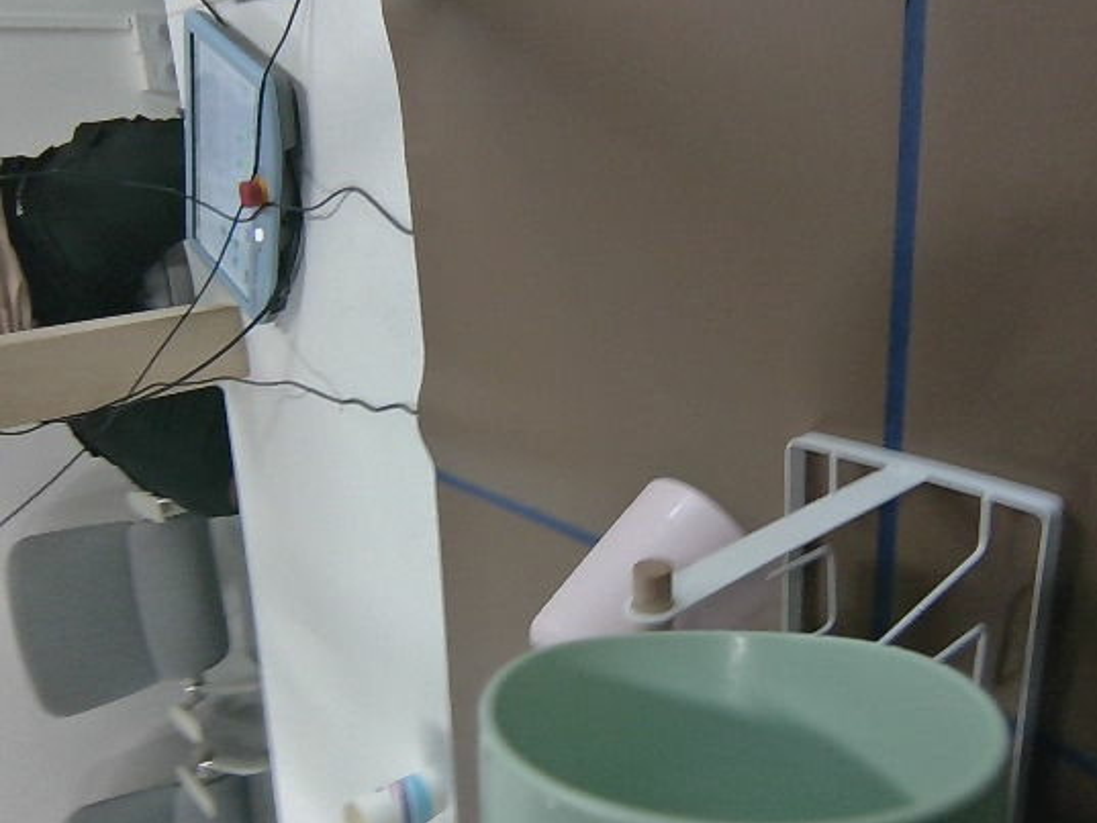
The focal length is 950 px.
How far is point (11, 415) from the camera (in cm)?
106.9
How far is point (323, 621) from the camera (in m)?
1.232
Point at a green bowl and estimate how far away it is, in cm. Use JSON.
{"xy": [650, 752], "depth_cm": 17.8}
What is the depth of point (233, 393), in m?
1.292
